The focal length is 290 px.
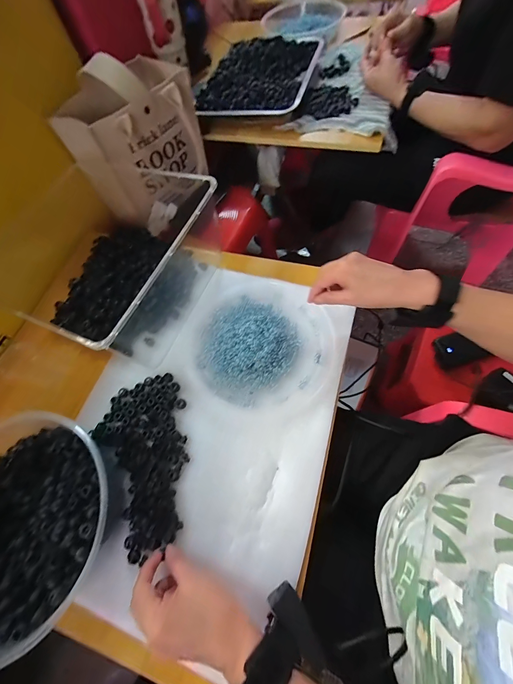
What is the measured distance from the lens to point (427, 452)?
0.402 metres

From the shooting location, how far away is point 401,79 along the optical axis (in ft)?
2.050

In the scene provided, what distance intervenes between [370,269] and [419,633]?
37.0 cm

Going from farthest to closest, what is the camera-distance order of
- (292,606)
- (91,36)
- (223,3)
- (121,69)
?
1. (223,3)
2. (91,36)
3. (121,69)
4. (292,606)

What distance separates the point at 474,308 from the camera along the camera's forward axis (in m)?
0.341

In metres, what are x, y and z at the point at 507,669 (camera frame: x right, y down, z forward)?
(0.155, 0.202, 0.176)

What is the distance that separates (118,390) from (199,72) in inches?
36.91

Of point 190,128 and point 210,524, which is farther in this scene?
point 190,128

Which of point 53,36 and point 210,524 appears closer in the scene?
point 210,524

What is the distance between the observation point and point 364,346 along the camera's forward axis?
798 mm

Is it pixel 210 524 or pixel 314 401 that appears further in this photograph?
pixel 314 401

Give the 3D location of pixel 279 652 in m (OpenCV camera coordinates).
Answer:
(0.025, 0.327, 0.301)

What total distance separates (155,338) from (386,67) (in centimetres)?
76.2

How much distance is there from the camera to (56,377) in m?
0.522

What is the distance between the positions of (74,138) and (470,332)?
0.746m

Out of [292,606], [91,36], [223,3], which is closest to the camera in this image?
[292,606]

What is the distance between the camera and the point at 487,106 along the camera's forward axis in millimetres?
517

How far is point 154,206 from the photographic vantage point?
2.238ft

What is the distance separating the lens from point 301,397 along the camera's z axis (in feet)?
1.480

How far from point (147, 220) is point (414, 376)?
771mm

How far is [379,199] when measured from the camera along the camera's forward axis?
2.581 feet

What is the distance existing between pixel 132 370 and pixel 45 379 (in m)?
0.164

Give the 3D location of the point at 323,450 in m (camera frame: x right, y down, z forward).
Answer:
(0.101, 0.163, 0.429)
